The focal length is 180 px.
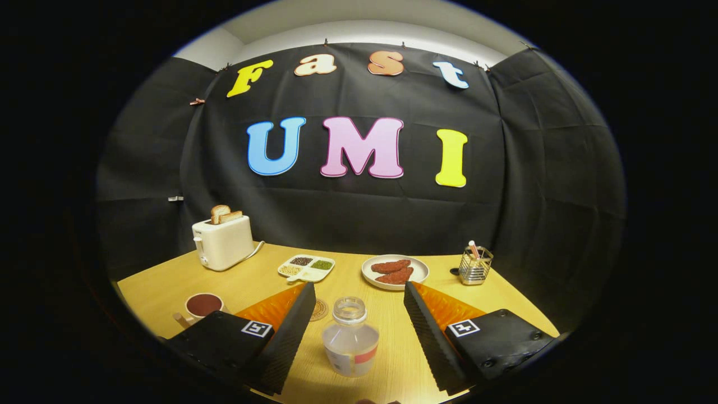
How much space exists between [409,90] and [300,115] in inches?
20.90

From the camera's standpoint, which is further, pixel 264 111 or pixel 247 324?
pixel 264 111

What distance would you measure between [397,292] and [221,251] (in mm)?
516

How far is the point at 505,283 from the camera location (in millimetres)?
378

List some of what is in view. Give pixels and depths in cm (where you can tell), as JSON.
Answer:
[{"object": "coaster", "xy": [320, 310], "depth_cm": 30.5}, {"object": "wire holder", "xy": [475, 265]}, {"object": "bench", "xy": [168, 283]}, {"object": "cup", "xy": [203, 306]}, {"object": "round plate", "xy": [418, 276], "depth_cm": 45.8}, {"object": "toaster", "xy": [223, 242], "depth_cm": 42.8}]

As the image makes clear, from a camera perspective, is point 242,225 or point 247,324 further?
point 242,225

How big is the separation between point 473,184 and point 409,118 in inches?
17.49

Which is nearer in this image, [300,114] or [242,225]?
[242,225]

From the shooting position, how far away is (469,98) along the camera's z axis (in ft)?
2.199

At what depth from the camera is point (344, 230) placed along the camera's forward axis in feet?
2.508

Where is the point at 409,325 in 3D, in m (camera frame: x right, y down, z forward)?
(0.090, 0.255, 0.278)

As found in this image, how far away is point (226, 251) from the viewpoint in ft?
1.438

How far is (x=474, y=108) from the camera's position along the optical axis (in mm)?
678

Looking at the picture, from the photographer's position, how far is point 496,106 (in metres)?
0.666

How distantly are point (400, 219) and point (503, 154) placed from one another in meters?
0.681

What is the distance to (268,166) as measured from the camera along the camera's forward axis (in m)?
0.737

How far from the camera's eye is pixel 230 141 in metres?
0.723

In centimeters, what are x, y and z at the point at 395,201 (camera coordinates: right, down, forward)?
(13.1, -3.9, 74.4)
